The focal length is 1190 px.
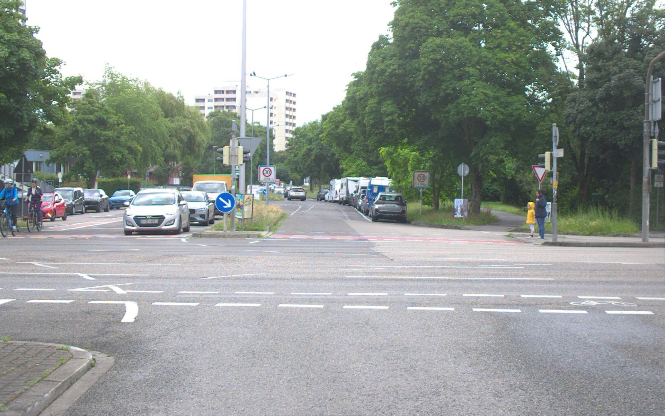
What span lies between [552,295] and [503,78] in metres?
42.2

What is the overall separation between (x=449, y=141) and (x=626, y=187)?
8.75m

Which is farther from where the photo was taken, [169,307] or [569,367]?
[169,307]

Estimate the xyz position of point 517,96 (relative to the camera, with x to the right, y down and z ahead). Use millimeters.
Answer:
(8677, -4943, 55010)

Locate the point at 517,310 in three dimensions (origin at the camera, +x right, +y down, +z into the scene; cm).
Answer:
(205, 116, 1302)

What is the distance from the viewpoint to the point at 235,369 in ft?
29.8

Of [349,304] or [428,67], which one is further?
[428,67]

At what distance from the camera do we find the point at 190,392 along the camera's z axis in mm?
8226

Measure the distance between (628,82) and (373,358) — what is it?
4304 centimetres

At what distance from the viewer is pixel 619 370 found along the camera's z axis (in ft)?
29.9

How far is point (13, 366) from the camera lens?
29.6 feet

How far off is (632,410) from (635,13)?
47939 mm

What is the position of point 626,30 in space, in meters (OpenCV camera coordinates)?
(15.50, -9.03, 62.23)

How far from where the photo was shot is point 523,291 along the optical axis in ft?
51.9

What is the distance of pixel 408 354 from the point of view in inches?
388

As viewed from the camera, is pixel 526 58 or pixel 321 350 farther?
pixel 526 58

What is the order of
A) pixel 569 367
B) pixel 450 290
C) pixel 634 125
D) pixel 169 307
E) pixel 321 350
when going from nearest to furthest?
pixel 569 367 → pixel 321 350 → pixel 169 307 → pixel 450 290 → pixel 634 125

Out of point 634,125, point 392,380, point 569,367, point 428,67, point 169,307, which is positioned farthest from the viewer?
point 428,67

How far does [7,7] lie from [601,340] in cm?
3473

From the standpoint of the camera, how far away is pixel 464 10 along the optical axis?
56381 mm

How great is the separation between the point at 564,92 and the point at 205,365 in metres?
48.5

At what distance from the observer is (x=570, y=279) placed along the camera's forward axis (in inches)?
710

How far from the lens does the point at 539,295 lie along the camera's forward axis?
15.0m
